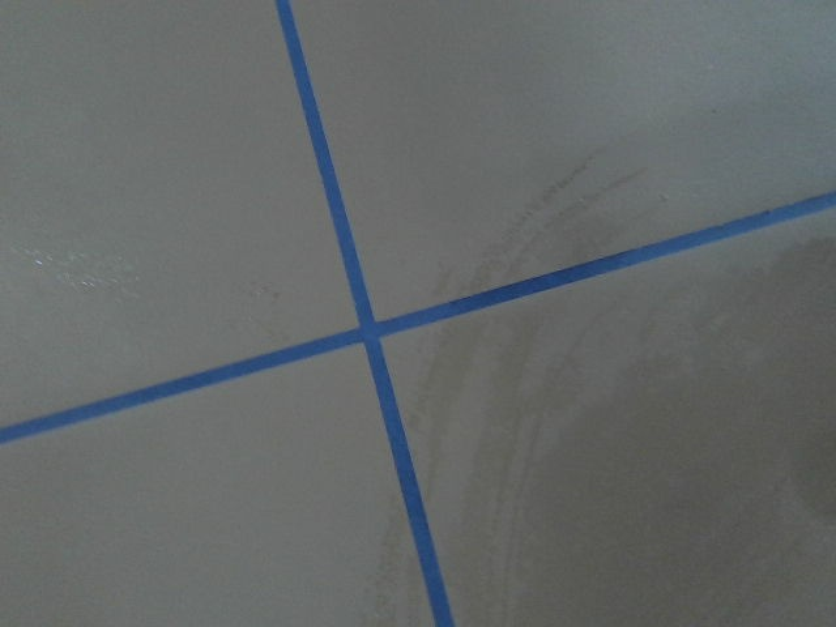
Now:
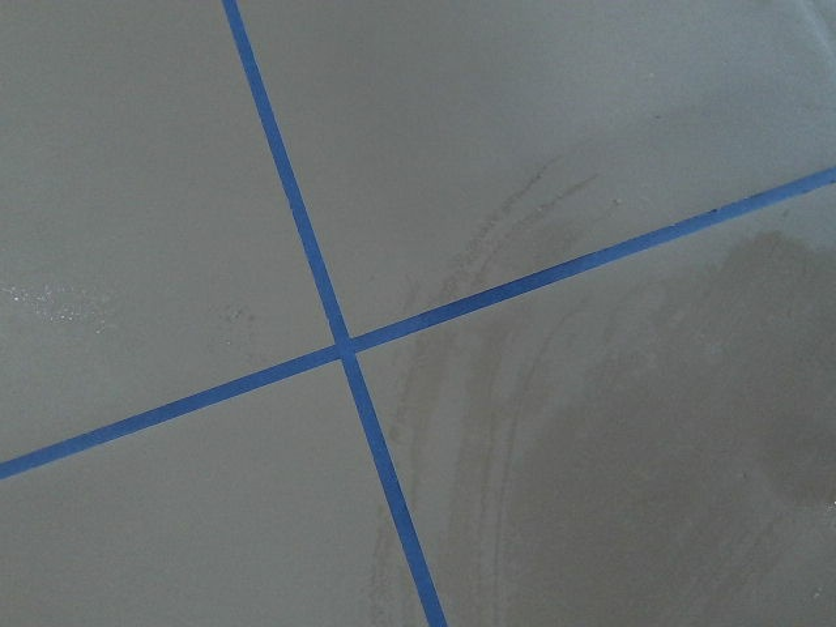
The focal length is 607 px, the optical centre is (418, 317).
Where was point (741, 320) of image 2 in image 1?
[784, 329]
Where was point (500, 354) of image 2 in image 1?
[530, 348]
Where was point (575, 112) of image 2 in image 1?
[625, 99]
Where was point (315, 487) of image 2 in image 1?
[331, 471]
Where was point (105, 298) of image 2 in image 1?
[128, 264]
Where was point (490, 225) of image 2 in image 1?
[527, 212]
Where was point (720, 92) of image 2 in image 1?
[781, 85]
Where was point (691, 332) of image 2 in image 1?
[731, 338]
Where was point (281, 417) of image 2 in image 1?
[301, 397]
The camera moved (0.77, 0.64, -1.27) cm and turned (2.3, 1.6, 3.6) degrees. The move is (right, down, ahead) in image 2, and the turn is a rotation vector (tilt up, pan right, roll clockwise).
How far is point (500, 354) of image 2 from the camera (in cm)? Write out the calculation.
Same point in image 1: (530, 348)
Lens distortion: small
Without the rotation = (530, 348) rotated by (-2.3, -1.6, -3.6) degrees = (515, 366)
Shift in x = 515 - 500 = 15 px
Pixels from centre = 515 - 418 = 97 px
Depth = (focal length * move right - pixels from centre * move ahead) / shift = (607 * 0.77 - 97 * (-1.27)) / 15 = (467.39 - (-123.19)) / 15 = 590.58 / 15 = 39.4 cm
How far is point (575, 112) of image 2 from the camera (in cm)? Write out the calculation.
Same point in image 1: (625, 99)
Lens distortion: small
Without the rotation = (625, 99) rotated by (-2.3, -1.6, -3.6) degrees = (591, 116)
Shift in x = 591 - 575 = 16 px
Pixels from centre = 591 - 418 = 173 px
Depth = (focal length * move right - pixels from centre * move ahead) / shift = (607 * 0.77 - 173 * (-1.27)) / 16 = (467.39 - (-219.71)) / 16 = 687.1 / 16 = 42.9 cm
